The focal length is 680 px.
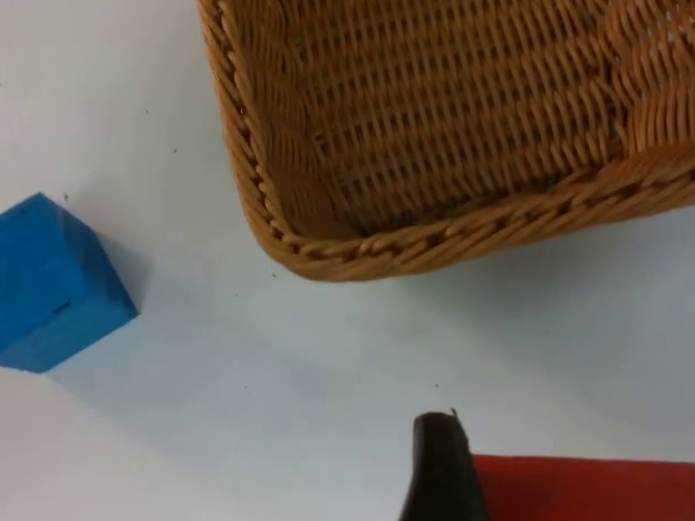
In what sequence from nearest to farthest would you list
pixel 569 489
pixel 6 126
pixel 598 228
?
pixel 569 489
pixel 598 228
pixel 6 126

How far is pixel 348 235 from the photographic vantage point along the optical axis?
0.28 m

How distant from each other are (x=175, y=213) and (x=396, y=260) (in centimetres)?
12.7

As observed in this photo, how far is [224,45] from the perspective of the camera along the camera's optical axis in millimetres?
263

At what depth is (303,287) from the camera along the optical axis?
30.3cm

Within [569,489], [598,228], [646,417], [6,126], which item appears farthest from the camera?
[6,126]

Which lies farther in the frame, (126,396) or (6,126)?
(6,126)

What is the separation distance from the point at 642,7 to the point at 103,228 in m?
0.25

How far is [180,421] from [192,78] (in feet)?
0.53

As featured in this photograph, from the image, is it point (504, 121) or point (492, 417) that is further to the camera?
point (504, 121)

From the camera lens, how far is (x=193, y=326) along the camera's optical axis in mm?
301

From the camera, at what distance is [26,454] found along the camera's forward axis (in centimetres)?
29.0

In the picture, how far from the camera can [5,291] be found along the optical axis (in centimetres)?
25.8

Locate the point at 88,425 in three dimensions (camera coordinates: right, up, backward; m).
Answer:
(-0.111, -0.071, -0.292)

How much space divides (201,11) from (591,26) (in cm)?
17.4

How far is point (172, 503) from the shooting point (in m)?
0.28

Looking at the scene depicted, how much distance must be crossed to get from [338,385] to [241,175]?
101 millimetres

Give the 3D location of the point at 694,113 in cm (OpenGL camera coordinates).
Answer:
(13.1, 5.6, -26.1)

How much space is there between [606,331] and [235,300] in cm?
16.1

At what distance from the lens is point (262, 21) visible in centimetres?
30.2

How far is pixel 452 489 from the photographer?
3.53 inches

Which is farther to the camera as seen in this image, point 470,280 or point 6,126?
point 6,126

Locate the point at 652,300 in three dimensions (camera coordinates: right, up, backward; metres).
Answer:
(0.130, -0.017, -0.293)
